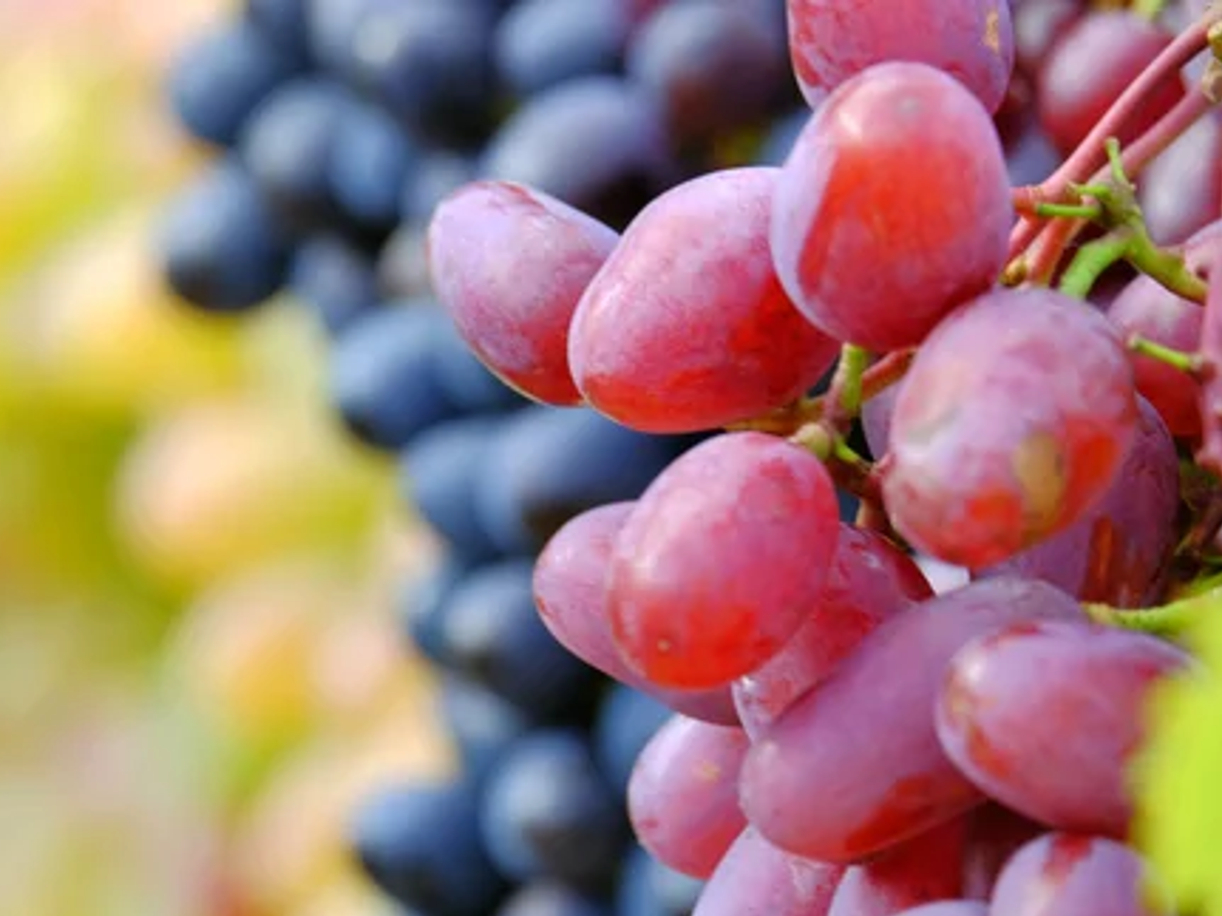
- dist pixel (951,248) to the grape seen at (880,733): 0.041 metres
- the grape seen at (880,733) depth estimate: 0.277 metres
- pixel (749,886) distance from viewpoint: 0.299 metres
- pixel (951,248) camera depth: 0.273 metres
